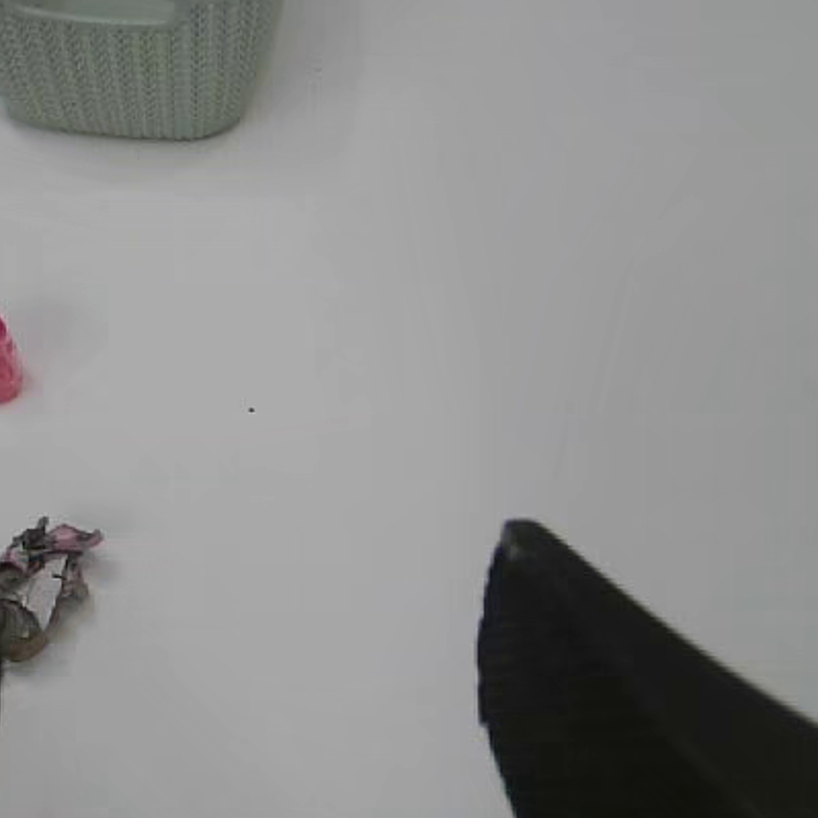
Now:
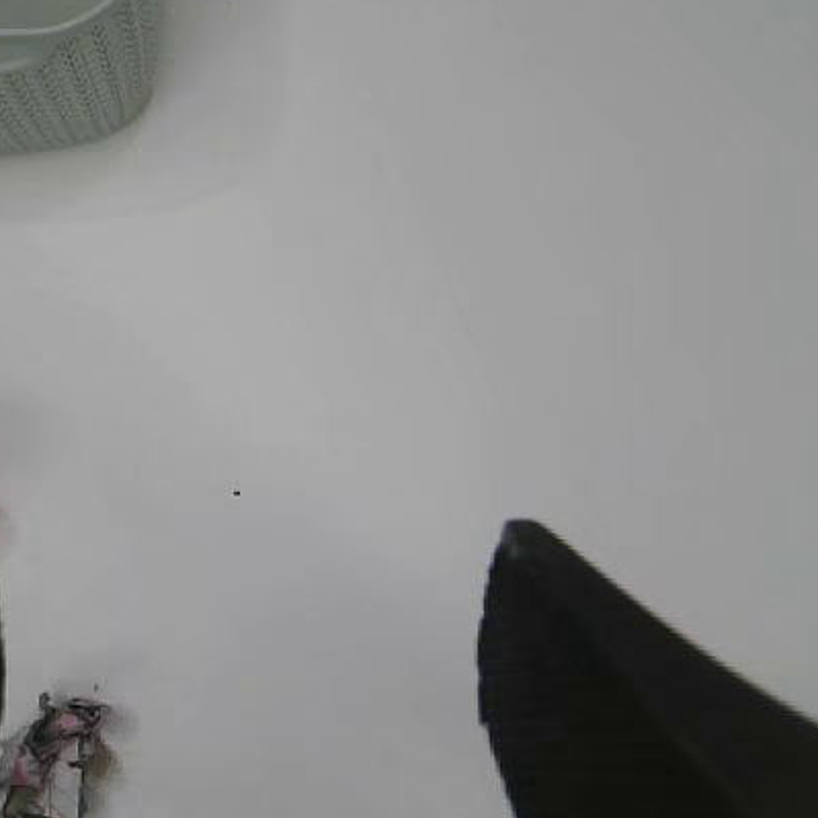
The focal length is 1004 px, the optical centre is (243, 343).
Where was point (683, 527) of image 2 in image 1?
[648, 508]
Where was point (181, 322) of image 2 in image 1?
[229, 277]
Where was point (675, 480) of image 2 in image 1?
[645, 470]
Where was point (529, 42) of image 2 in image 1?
[556, 143]
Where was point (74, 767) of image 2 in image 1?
[57, 578]
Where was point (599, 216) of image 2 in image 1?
[600, 268]
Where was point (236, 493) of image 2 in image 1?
[249, 411]
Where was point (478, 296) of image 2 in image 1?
[489, 305]
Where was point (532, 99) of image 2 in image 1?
[553, 180]
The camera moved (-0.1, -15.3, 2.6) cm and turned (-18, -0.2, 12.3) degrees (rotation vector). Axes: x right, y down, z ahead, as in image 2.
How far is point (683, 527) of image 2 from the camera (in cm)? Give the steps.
Match in image 1: (648, 508)
Lens distortion: small
With the camera's turn undone = (648, 508) rotated by (18, 0.2, -12.3) degrees = (649, 100)
Parallax in y = 100 - 527 = -427 px
Pixels from centre = 100 - 343 = -243 px
Depth = (focal length * move down - pixels from centre * move ahead) / parallax = (1004 * (-15.3) - (-243) * 2.6) / (-427) = (-15361.2 - (-631.8)) / (-427) = -14729.4 / (-427) = 34.5 cm
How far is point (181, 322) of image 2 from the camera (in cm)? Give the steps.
Match in image 1: (229, 277)
Lens distortion: small
With the camera's turn undone = (229, 277) rotated by (18, 0.2, -12.3) degrees = (181, -50)
Parallax in y = -50 - 322 = -372 px
Pixels from centre = -50 - 343 = -393 px
Depth = (focal length * move down - pixels from centre * move ahead) / parallax = (1004 * (-15.3) - (-393) * 2.6) / (-372) = (-15361.2 - (-1021.8)) / (-372) = -14339.4 / (-372) = 38.5 cm
